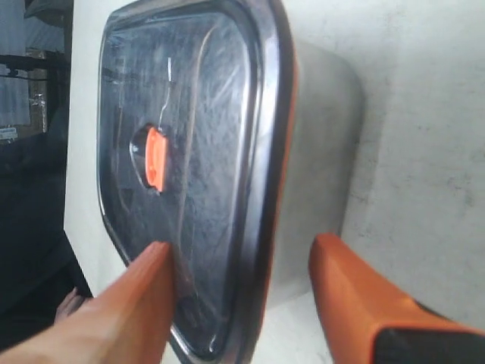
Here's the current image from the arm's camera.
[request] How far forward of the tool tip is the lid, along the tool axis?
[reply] The forward offset of the lid from the gripper's fingertips along the gripper's axis is 55 mm.
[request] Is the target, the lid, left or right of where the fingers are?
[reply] From the hand's current position, the lid is to the left.
